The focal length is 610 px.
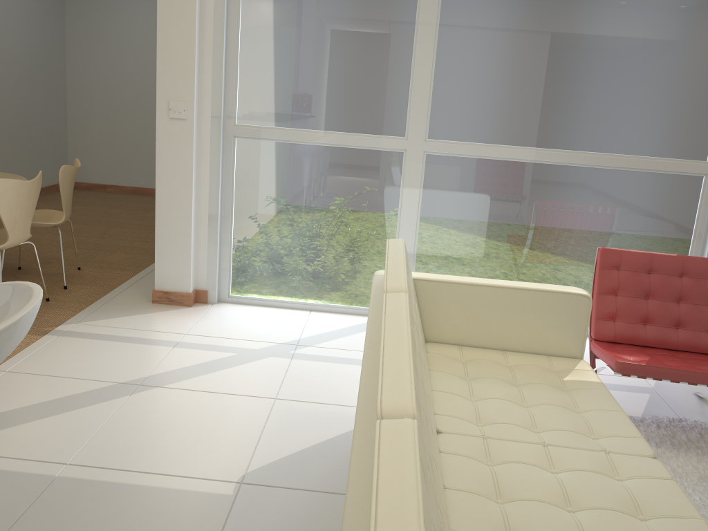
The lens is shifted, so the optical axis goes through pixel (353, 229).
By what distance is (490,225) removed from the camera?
4190 mm

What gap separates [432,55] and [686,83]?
5.35 feet

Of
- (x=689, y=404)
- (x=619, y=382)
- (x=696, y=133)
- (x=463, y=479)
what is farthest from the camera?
(x=696, y=133)

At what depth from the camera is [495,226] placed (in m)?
4.19

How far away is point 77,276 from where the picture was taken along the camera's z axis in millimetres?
4770

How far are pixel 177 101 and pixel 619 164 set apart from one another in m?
2.93

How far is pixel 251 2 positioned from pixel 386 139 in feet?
4.12

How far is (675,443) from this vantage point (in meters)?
2.93

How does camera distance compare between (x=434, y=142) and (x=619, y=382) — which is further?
(x=434, y=142)

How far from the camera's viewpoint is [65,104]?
8.27 m

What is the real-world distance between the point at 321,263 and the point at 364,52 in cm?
146

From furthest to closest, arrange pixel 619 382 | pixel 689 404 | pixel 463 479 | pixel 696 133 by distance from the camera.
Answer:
pixel 696 133
pixel 619 382
pixel 689 404
pixel 463 479

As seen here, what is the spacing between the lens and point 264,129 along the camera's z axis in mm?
4148

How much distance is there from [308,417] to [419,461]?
2.01 m

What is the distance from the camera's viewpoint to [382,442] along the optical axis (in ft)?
3.50

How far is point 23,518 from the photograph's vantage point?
6.93 feet

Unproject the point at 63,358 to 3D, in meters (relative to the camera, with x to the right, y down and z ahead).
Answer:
(-1.58, 0.70, 3.34)

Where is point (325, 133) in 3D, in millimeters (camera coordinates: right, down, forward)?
(-189, -645, 4134)

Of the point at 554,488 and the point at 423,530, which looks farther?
the point at 554,488

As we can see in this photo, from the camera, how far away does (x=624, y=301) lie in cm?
329

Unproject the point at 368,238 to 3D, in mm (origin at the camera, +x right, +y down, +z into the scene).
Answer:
(104, 66, 4268)

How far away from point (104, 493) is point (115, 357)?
123 centimetres

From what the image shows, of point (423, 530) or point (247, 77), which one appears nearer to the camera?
point (423, 530)
